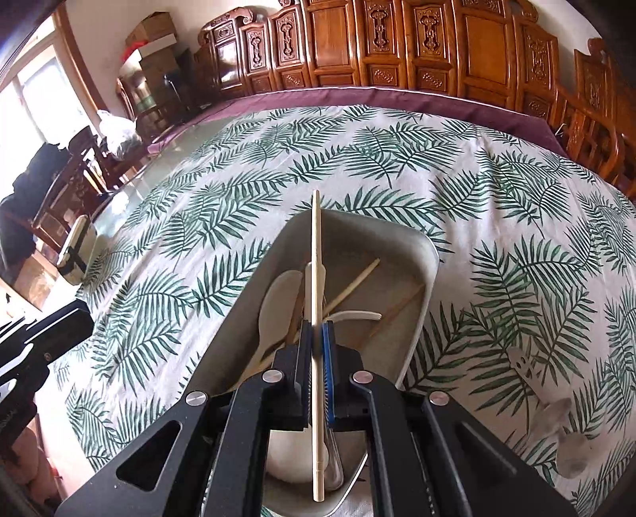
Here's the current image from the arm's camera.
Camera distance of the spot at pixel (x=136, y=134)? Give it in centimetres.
It's about 107.4 cm away.
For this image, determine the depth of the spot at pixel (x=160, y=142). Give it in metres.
The camera is 1.030 m from the spot at pixel (x=160, y=142).
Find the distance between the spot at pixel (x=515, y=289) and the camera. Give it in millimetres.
Roughly 173 mm from the viewpoint.
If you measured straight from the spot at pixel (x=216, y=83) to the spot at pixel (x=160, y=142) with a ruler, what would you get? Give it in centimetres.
Roughly 59.4 cm in a straight line.
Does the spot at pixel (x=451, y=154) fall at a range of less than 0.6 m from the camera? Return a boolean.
true
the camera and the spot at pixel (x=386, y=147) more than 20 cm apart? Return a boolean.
true
